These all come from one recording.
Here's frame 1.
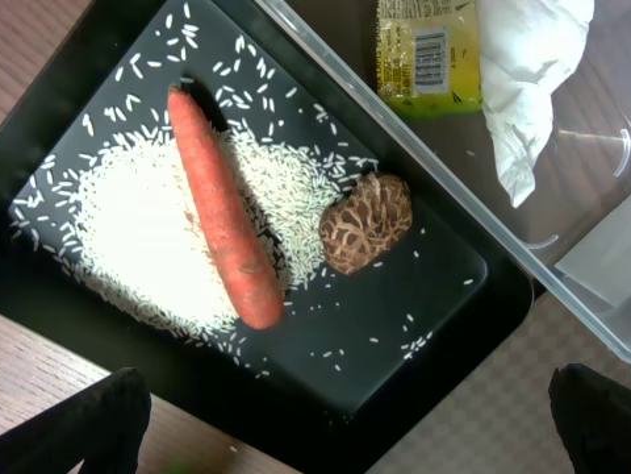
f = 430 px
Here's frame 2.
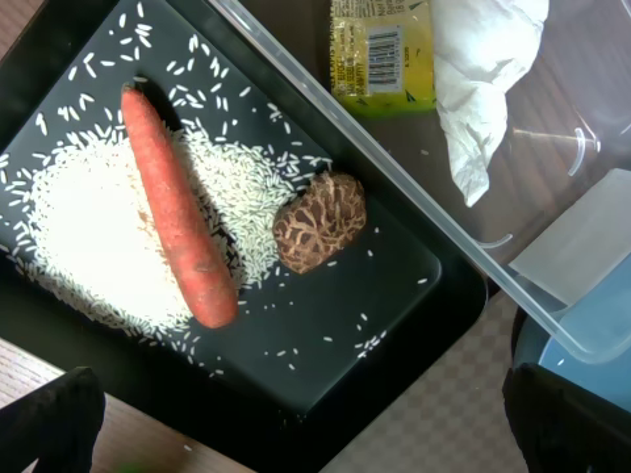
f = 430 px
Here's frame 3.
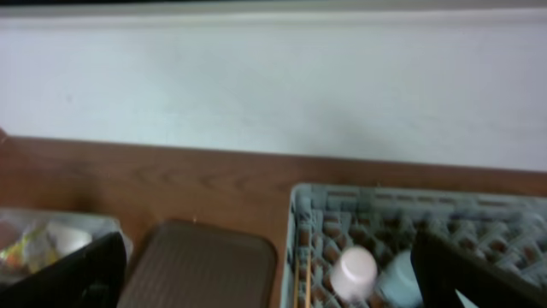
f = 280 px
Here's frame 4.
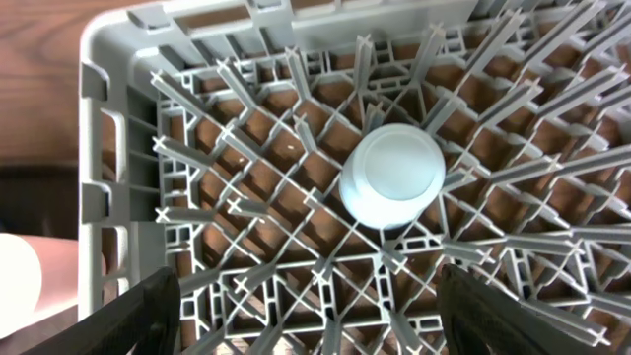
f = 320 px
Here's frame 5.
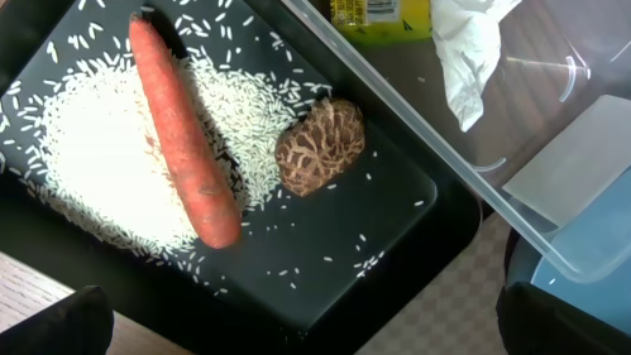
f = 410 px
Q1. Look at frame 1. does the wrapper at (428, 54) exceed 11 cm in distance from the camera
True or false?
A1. true

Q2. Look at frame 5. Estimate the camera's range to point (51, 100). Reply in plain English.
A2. Relative to the camera, point (51, 100) sits at a depth of 22.1 cm.

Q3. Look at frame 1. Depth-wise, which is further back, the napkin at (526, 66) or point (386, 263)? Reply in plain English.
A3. For the napkin at (526, 66) versus point (386, 263), the deeper object is point (386, 263).

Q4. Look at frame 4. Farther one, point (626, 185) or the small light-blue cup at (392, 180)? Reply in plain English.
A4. Between point (626, 185) and the small light-blue cup at (392, 180), the object deeper in the scene is point (626, 185).

